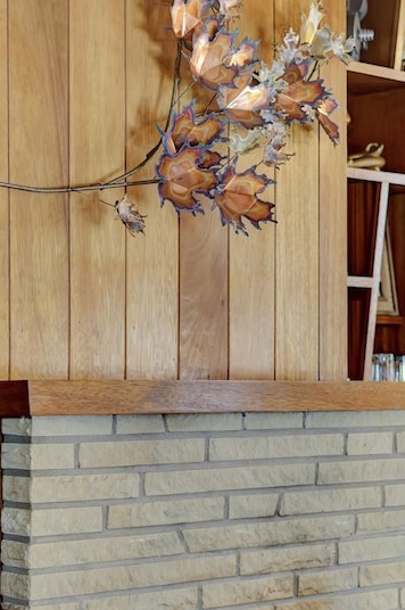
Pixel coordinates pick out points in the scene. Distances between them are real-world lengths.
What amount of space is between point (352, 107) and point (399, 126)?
0.19 metres

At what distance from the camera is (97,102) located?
118 inches

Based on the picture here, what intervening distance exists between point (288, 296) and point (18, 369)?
82cm

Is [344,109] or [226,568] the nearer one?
[226,568]

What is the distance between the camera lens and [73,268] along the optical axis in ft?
9.59

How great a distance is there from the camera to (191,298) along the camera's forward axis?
124 inches

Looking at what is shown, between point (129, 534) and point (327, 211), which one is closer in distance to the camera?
point (129, 534)

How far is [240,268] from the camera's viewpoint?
3.24 meters

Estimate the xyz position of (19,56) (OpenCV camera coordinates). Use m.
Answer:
(-0.39, -0.53, 2.87)

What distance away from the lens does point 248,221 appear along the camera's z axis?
325 cm

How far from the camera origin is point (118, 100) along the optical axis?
303cm

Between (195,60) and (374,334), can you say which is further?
(374,334)

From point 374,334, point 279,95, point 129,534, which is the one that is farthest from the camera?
point 374,334

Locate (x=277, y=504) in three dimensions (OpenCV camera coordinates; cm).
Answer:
(18, 47, 310)

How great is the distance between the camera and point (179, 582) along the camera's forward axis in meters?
2.87

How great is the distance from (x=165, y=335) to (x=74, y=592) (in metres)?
0.68

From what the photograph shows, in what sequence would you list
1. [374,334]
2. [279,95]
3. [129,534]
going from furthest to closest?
[374,334], [279,95], [129,534]

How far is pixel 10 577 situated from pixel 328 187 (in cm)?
140

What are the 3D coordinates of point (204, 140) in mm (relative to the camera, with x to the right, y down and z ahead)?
(4, -374, 3051)

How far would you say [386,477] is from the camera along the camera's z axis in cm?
340

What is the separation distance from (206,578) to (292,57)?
4.25ft

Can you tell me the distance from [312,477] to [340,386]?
235 millimetres

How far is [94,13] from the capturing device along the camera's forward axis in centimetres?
300
